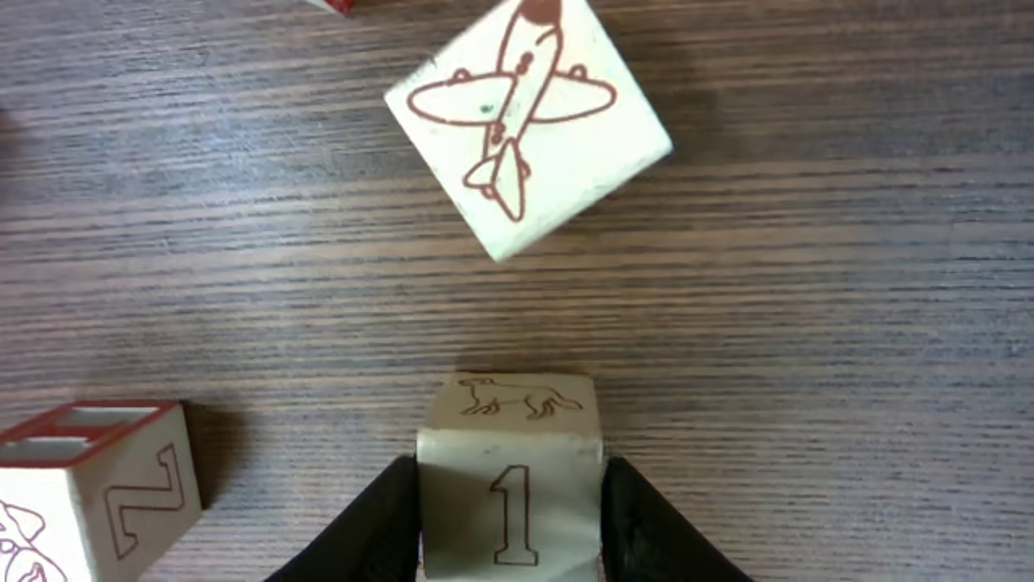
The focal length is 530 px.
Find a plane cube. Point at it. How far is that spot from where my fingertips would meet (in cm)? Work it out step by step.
Where the fingertips would meet: at (511, 481), depth ≈ 9.5 cm
Plane cube: at (529, 120), depth ≈ 7.1 cm
Ahead = object depth - fingertip depth = 7.1 - 9.5 = -2.4 cm
Right of the fingertips ≈ 0.3 cm
Down from the fingertips ≈ -5.8 cm
Total distance = √(ahead² + right² + down²) = √((-2.4)² + 0.3² + (-5.8)²) = 6.3 cm
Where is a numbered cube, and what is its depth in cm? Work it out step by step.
Pixel: (509, 484)
Edge pixels: (419, 476), (605, 476)
Size in pixels = 605 - 419 = 186 px
Real size ≈ 2.9 cm
Depth = focal length × real size / size in pixels = 530 × 2.9 / 186 = 8.3 cm
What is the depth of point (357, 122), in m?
0.104
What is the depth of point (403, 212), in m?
0.108
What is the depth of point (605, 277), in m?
0.107
